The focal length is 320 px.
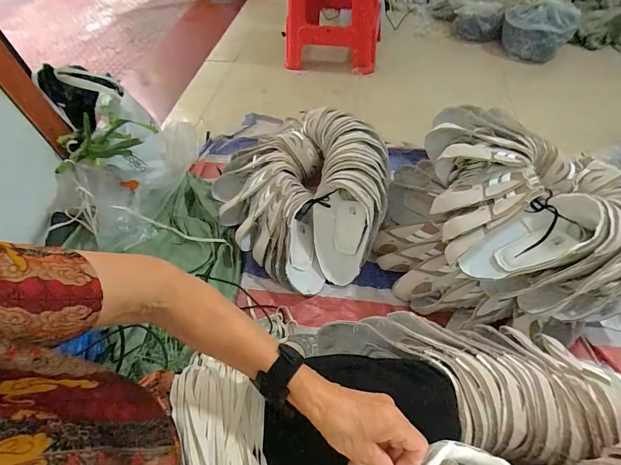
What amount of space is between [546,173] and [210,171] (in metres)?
0.926

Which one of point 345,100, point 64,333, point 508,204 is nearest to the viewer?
point 64,333

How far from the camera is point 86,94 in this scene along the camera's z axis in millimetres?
800

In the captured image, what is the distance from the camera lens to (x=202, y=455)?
12.82 inches

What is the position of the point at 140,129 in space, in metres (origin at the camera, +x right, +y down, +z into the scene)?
(-0.501, -0.306, 0.945)

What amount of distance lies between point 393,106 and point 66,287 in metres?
1.372

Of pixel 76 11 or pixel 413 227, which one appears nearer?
pixel 413 227

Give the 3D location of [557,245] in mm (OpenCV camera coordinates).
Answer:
(459, 24, 595)

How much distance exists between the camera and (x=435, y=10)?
1.527m

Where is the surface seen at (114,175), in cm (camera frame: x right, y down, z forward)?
(-53.9, -15.8, 87.8)

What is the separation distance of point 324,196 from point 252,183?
0.643 ft

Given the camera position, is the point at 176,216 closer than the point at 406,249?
No

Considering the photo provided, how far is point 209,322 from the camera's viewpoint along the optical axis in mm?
307

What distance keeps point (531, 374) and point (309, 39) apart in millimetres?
1418

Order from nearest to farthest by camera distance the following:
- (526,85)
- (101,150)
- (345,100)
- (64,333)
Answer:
(64,333)
(101,150)
(345,100)
(526,85)

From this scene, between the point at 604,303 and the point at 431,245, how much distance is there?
11.95 inches

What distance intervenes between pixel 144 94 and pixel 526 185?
1.454 metres

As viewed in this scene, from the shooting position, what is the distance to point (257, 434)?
35.3 cm

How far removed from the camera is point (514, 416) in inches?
16.58

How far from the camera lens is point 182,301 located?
0.307 metres

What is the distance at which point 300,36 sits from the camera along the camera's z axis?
136.7 cm

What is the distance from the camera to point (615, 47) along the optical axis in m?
1.359

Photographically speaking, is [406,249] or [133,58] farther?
[133,58]
